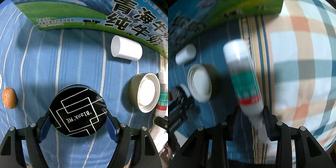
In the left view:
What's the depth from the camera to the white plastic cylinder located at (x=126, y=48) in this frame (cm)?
9.8 cm

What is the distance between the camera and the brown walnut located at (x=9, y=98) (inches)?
4.3 in

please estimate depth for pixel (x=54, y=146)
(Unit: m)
0.142 m

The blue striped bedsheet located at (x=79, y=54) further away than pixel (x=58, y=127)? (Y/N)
Y

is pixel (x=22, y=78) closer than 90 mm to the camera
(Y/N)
N

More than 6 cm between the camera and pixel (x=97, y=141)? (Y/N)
Y

